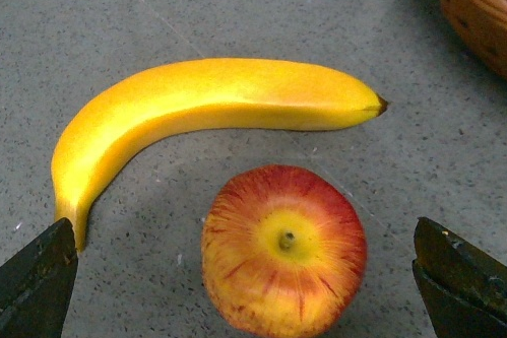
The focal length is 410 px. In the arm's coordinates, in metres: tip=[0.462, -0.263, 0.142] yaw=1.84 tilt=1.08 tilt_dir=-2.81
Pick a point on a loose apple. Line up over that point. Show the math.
Loose apple: pixel (284, 252)
Going straight down, the gripper lands at: (237, 272)
Offset right in the picture ≈ 0.018 m
Offset up in the picture ≈ 0.008 m
Picture right, in the arm's axes = (cos(yaw), sin(yaw)) = (cos(1.84), sin(1.84)) = (-0.266, 0.964)
Picture up, in the arm's axes = (-sin(yaw), cos(yaw)) = (-0.964, -0.266)
Move = offset right × picture right + offset up × picture up = 0.018 × (-0.266, 0.964) + 0.008 × (-0.964, -0.266) = (-0.013, 0.015) m
Goal = tip + move = (0.462, -0.263) + (-0.013, 0.015) = (0.449, -0.248) m
Length of the move = √((-0.013)² + 0.015²) = 0.01985 m
Lined up to begin with (within 0.02 m)? 0.01985 < 0.02, so yes
